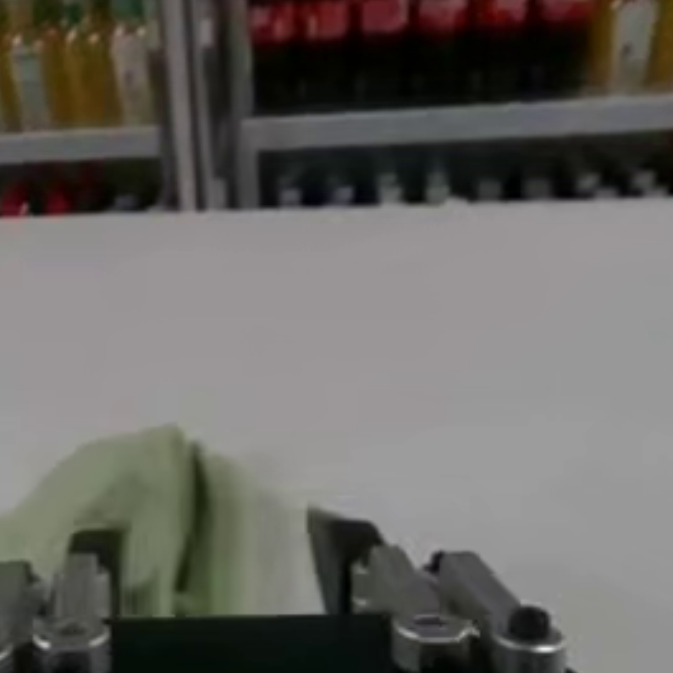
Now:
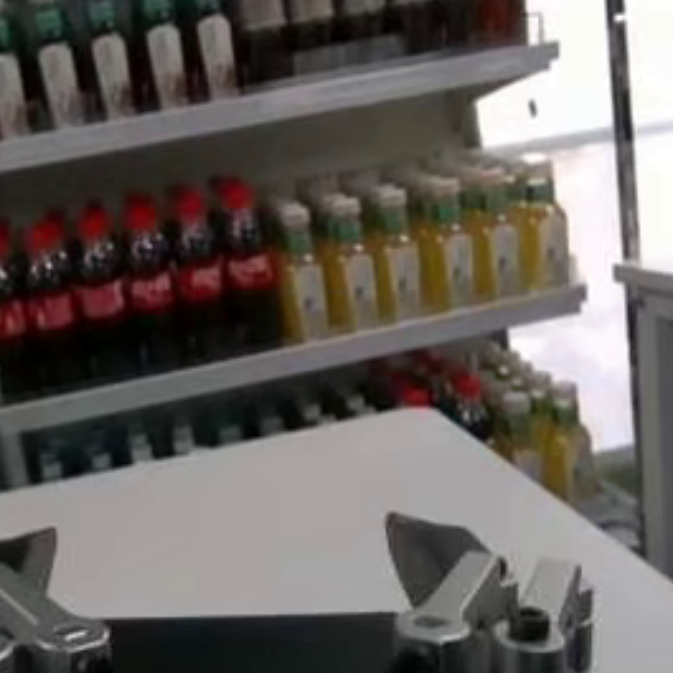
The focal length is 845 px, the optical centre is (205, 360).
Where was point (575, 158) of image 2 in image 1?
out of view
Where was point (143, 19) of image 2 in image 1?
out of view
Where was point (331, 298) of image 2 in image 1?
[657, 48]
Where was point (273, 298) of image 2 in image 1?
[585, 38]
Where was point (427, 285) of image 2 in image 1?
out of view
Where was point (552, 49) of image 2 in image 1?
out of view
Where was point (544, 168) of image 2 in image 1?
out of view
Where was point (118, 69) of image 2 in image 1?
out of view
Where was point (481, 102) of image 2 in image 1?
out of view
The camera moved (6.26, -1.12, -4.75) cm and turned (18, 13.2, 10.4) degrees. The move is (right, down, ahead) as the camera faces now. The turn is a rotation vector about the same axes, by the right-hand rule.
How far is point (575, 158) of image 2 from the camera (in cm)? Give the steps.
Same point in image 1: out of view, so can't triangulate
Estimated depth ≈ 162.3 cm
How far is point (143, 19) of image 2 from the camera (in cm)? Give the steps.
Same point in image 1: out of view, so can't triangulate
Estimated depth ≈ 116.9 cm
